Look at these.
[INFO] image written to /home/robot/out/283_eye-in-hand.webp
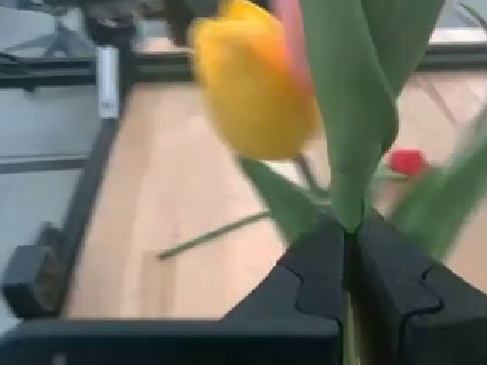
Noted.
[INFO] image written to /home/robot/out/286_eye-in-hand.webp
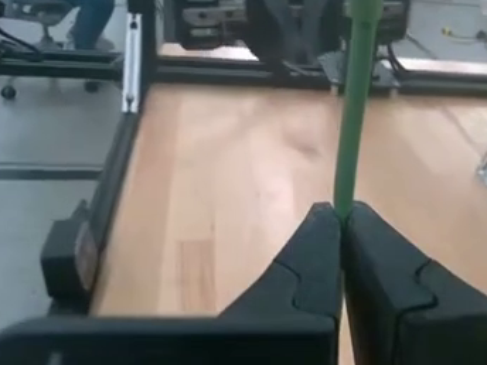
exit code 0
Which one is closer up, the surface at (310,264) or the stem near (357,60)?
The surface at (310,264)

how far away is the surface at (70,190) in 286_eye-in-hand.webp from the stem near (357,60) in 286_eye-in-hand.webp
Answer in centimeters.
180.5 cm

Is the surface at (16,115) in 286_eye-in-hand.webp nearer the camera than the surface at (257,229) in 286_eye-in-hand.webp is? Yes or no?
No

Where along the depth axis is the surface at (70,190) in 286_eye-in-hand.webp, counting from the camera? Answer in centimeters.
177.5 cm

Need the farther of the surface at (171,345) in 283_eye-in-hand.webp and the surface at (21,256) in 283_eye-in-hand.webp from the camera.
The surface at (21,256) in 283_eye-in-hand.webp

